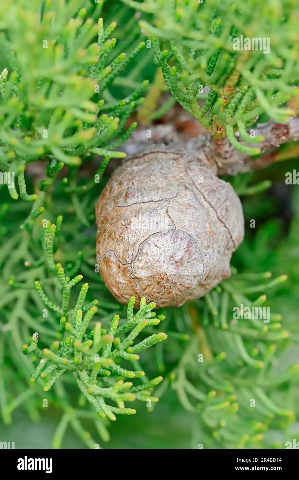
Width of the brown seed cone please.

~28 mm

